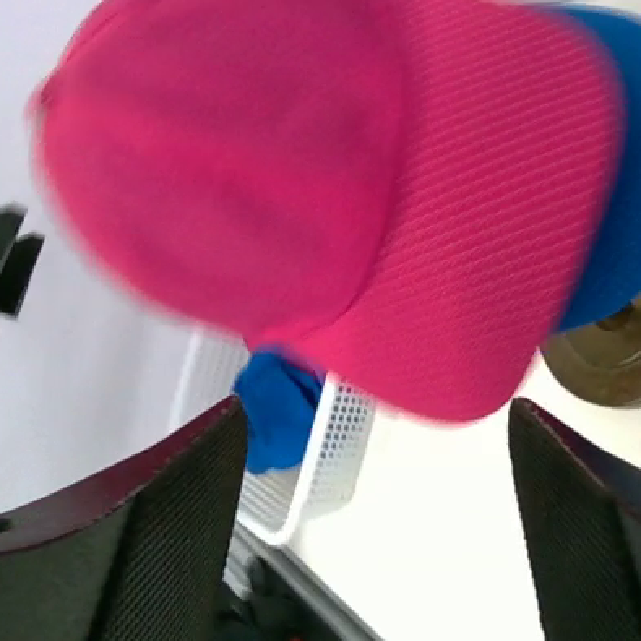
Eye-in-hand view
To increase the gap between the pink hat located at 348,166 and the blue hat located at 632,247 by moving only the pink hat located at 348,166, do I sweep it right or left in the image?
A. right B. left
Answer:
B
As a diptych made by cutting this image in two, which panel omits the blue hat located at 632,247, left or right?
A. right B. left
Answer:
B
